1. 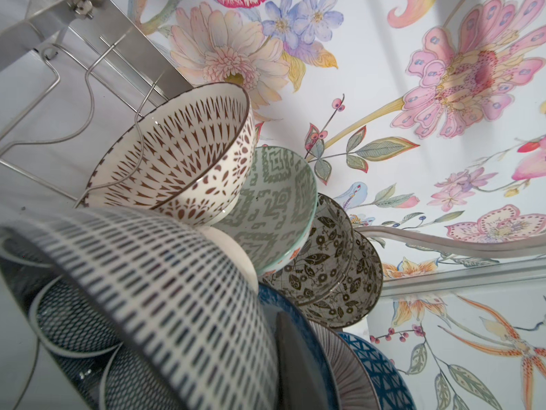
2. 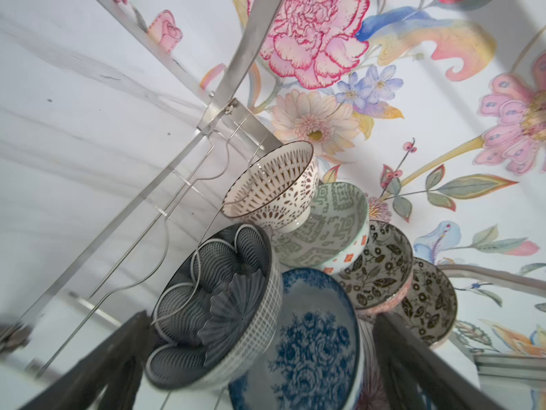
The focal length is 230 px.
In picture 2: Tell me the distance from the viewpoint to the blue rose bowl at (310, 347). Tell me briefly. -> About 0.213 m from the camera.
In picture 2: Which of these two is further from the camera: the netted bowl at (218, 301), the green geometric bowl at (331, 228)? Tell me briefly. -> It would be the green geometric bowl.
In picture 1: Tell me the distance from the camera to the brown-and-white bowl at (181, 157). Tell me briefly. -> About 0.182 m.
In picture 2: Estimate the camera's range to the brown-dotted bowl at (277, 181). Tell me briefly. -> The camera is 0.288 m from the brown-dotted bowl at (277, 181).
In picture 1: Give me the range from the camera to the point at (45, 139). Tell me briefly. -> It's about 0.152 m away.
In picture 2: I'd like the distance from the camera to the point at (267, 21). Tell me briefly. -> Depth: 0.182 m.
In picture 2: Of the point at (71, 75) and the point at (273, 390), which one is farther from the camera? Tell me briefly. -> The more distant is the point at (71, 75).
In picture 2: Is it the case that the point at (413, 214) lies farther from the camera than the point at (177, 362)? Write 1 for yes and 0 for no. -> 1
